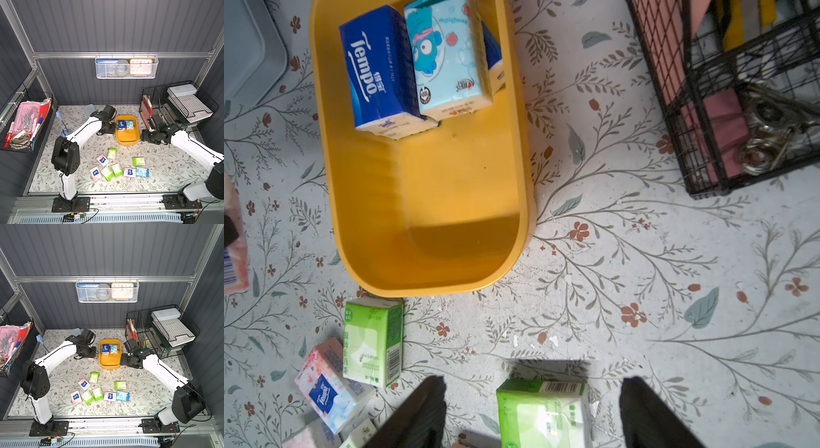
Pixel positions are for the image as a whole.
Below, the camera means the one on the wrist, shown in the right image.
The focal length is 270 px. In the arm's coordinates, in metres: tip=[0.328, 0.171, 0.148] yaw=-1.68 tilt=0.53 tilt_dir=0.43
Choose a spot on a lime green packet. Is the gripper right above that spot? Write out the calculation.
Lime green packet: pixel (544, 421)
Spot straight below the gripper: (586, 298)
Offset right in the image ≈ -0.029 m
Offset up in the image ≈ -0.088 m
Image right, in the arm's axes = (cos(yaw), sin(yaw)) = (cos(-1.68), sin(-1.68)) = (-0.109, -0.994)
Image up, in the arm's axes = (-sin(yaw), cos(yaw)) = (0.994, -0.109)
Move = offset right * image right + offset up * image up = -0.029 * (-0.109, -0.994) + (-0.088) * (0.994, -0.109) = (-0.084, 0.038) m
Target = tip + move = (0.328, 0.171) + (-0.084, 0.038) = (0.244, 0.209) m
Length of the move = sqrt((-0.084)^2 + 0.038^2) = 0.092 m
Lined up (within 0.02 m)? 0.092 >= 0.02, so no
